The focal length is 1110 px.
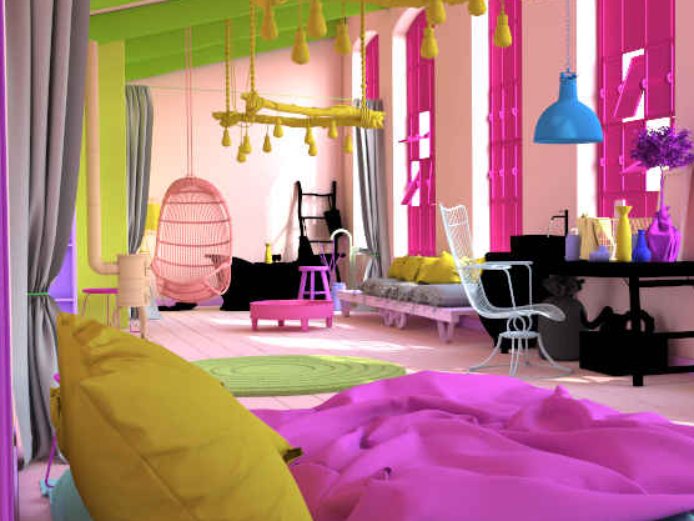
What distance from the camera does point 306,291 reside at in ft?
48.4

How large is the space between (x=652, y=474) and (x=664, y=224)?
15.2ft

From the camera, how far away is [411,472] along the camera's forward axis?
2867 mm

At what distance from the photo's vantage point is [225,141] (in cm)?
1188

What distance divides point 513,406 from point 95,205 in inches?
291

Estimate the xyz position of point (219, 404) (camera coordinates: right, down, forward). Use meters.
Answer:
(-0.29, 0.32, 2.53)

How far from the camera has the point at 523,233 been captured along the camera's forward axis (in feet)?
33.9

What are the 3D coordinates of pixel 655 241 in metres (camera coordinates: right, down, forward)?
(2.10, -0.13, 7.39)

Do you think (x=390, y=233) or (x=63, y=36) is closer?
(x=63, y=36)

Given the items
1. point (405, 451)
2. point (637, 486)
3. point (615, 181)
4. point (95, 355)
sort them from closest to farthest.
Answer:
1. point (95, 355)
2. point (637, 486)
3. point (405, 451)
4. point (615, 181)

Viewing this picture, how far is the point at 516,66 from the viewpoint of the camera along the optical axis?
11.0m

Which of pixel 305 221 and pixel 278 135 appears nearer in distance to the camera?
pixel 278 135

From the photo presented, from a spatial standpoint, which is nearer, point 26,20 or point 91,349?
point 91,349

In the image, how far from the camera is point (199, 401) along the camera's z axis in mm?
2450

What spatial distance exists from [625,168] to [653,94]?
0.70 metres

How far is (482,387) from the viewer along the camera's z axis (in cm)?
435

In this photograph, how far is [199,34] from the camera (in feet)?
43.8

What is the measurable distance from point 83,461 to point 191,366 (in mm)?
443

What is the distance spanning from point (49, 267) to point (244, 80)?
1069cm

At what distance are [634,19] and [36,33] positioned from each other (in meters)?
5.16

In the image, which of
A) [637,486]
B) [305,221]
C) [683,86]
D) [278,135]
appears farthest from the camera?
[305,221]

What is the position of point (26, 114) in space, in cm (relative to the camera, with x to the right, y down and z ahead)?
(-147, -67, 530)

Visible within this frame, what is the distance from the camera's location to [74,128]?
5.45 m
